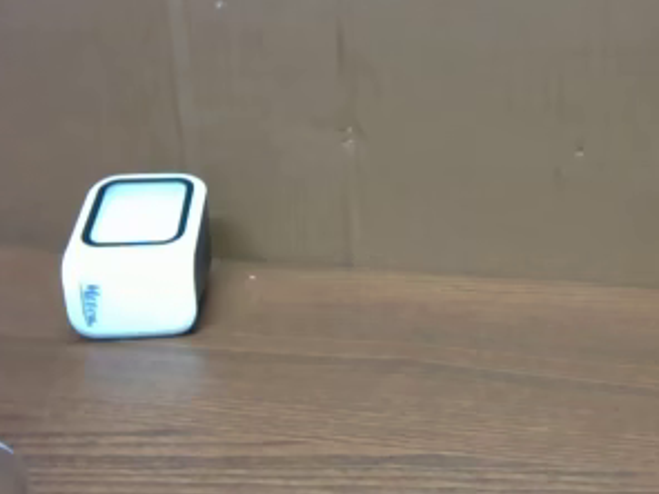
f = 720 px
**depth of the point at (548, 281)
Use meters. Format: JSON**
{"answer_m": 0.607}

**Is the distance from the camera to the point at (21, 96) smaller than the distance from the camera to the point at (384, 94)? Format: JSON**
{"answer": false}

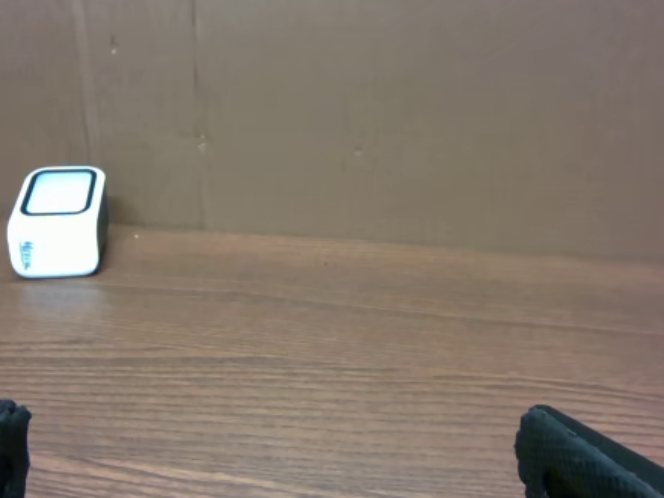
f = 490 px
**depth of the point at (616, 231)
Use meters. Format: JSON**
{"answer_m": 0.628}

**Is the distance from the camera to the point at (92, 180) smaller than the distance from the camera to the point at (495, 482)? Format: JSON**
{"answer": false}

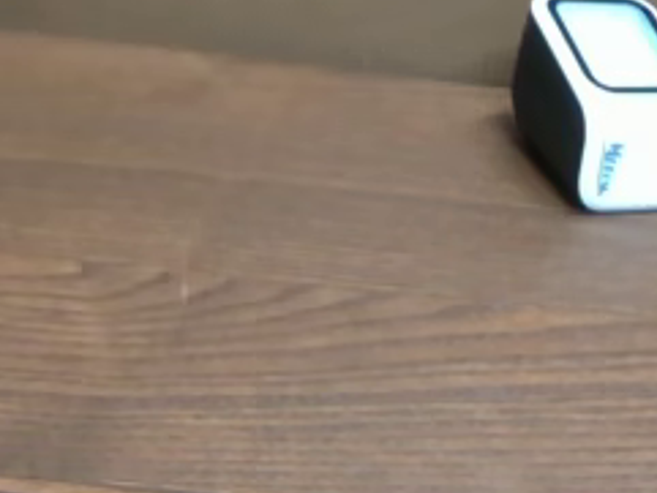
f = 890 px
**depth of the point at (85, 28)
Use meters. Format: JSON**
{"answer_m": 0.609}

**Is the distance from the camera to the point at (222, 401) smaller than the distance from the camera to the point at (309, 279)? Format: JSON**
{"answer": true}

